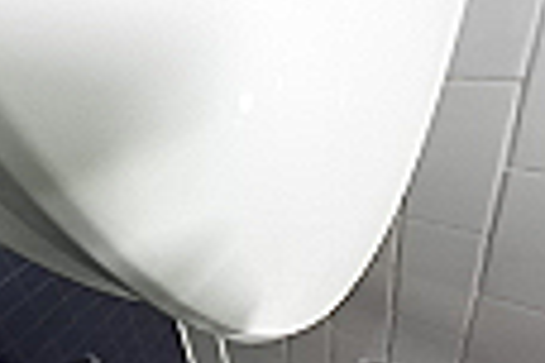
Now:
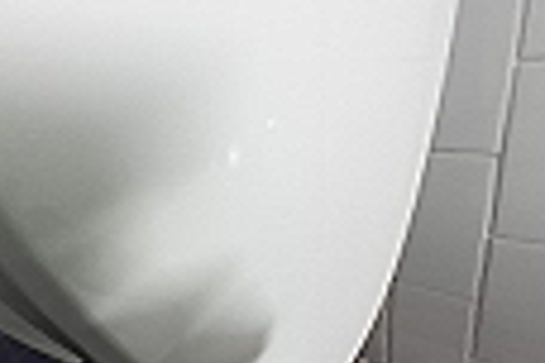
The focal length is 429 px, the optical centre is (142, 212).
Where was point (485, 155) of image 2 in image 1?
[507, 80]
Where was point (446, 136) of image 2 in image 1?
[466, 63]
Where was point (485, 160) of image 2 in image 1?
[507, 85]
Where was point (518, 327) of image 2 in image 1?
[528, 260]
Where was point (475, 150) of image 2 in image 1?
[496, 78]
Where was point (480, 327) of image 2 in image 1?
[489, 261]
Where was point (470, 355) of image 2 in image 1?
[477, 289]
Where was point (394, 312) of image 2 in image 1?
[402, 249]
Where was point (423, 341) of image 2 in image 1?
[429, 277]
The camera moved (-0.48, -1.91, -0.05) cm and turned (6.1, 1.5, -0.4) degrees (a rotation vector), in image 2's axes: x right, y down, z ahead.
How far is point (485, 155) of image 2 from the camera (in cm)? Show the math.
Same point in image 1: (507, 80)
Lens distortion: small
Without the rotation = (507, 80) rotated by (-6.1, -1.5, 0.4) degrees = (480, 133)
Shift in y = 133 − 155 = -22 px
Pixels from centre = 133 − 212 = -79 px
Depth = (focal length × move down − pixels from centre × move ahead) / shift = (429 × (-1.91) − (-79) × (-0.05)) / (-22) = (-819.39 − 3.95) / (-22) = -823.34 / (-22) = 37.4 cm
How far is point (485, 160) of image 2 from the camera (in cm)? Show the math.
Same point in image 1: (507, 85)
Lens distortion: small
Without the rotation = (507, 85) rotated by (-6.1, -1.5, 0.4) degrees = (480, 138)
Shift in y = 138 − 160 = -22 px
Pixels from centre = 138 − 212 = -74 px
Depth = (focal length × move down − pixels from centre × move ahead) / shift = (429 × (-1.91) − (-74) × (-0.05)) / (-22) = (-819.39 − 3.7) / (-22) = -823.09 / (-22) = 37.4 cm
